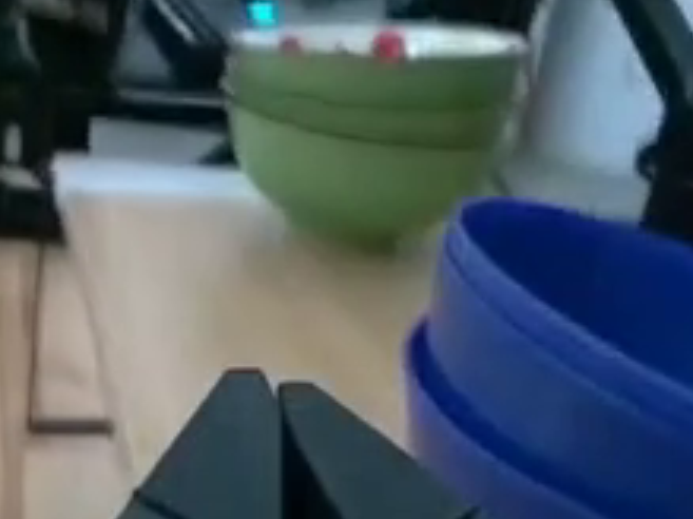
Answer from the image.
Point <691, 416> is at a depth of 182 mm.
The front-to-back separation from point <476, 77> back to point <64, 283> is 87 mm.
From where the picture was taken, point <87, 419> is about 425 mm away.
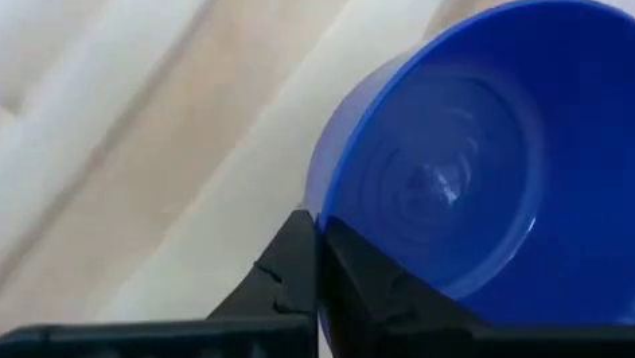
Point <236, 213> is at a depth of 209 mm.
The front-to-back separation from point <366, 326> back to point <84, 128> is 121 mm.
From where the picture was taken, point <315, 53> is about 210 mm away.
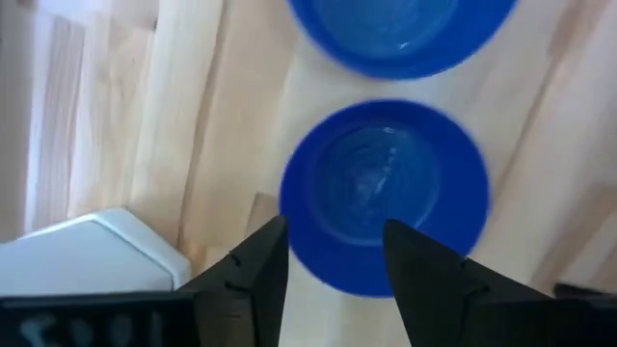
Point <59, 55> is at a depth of 203 mm.
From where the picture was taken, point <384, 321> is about 250 mm away.
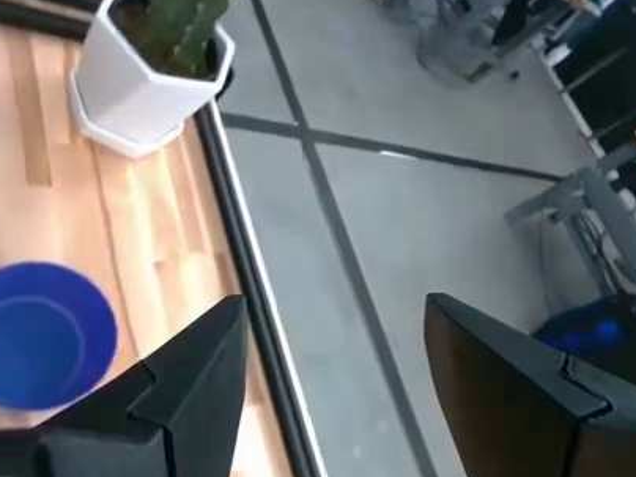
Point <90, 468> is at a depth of 41 mm.
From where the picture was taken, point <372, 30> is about 3331 mm away.
